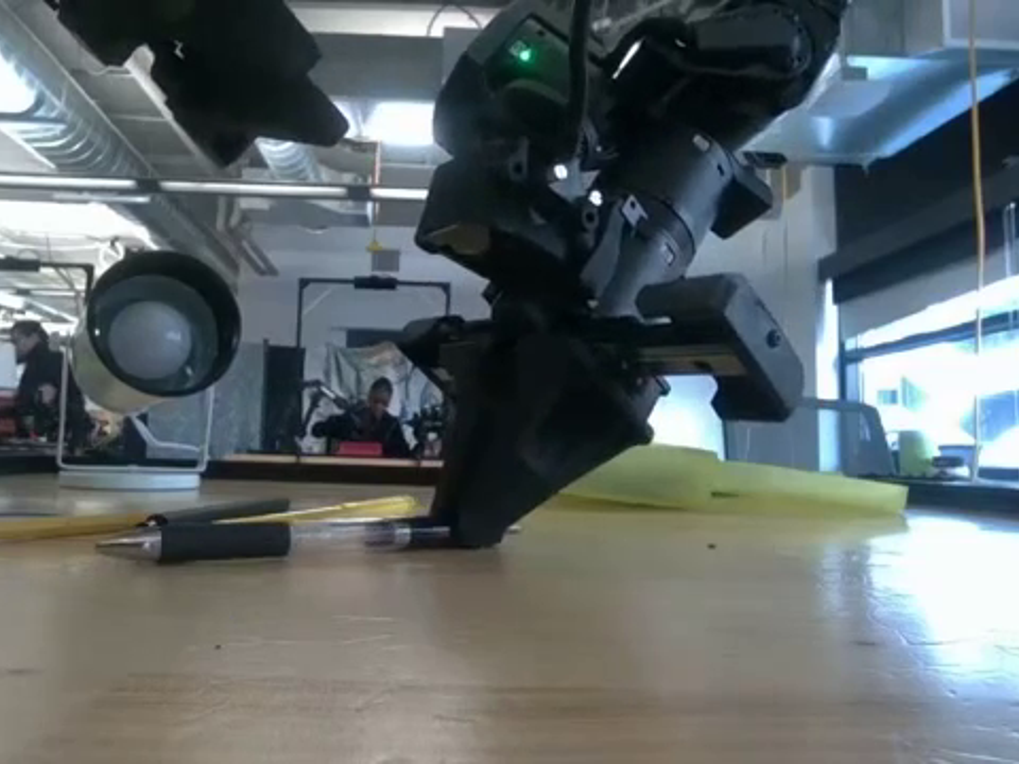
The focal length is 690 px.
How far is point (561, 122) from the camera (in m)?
0.294
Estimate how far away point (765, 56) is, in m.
0.292
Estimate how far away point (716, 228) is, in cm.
34.3
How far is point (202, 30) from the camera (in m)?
0.205
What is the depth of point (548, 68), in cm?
29.3
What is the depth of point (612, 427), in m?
0.262
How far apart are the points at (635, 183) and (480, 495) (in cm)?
14.8
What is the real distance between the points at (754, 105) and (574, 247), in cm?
12.7
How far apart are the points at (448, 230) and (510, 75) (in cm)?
8.9
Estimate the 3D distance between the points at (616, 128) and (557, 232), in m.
0.111
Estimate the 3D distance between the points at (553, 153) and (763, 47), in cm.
12.9
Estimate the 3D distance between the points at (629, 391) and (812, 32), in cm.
19.7
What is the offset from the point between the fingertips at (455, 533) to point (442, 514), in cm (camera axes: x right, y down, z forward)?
-0.5, -0.6, 0.5
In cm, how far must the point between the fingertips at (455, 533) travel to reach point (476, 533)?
1.1
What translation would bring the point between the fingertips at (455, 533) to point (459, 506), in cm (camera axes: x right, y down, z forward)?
0.2, -0.9, 0.9
